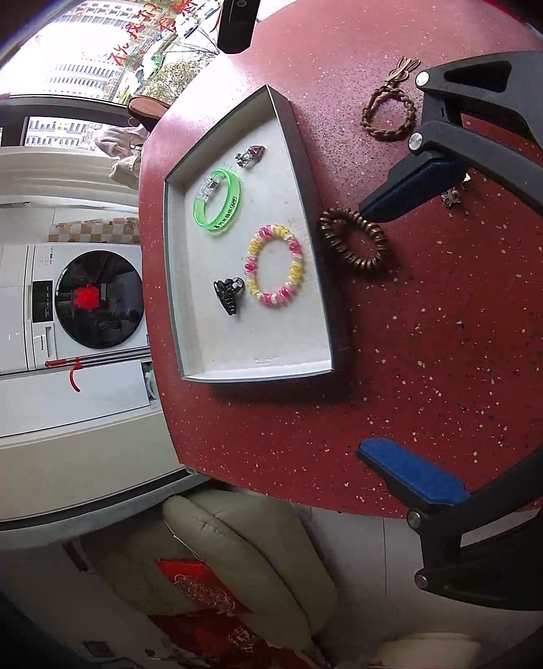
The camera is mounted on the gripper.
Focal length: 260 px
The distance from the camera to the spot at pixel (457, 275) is 142 mm.
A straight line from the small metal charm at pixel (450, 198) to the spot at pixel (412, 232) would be 39 mm long.
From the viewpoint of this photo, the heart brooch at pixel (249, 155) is 228 mm away.
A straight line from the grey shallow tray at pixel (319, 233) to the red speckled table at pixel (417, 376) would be 126 mm long.
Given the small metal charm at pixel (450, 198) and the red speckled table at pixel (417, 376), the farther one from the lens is the red speckled table.
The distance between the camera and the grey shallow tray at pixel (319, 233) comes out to 178 mm.
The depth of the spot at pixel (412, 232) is 157 mm.
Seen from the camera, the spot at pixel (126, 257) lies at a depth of 1135 mm.
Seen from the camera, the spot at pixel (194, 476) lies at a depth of 933 mm.
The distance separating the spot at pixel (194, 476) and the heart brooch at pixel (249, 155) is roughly 1134 mm.
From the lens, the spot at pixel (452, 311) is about 147 mm away.
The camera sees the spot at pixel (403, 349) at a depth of 172 mm.
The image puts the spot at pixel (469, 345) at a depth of 142 mm.
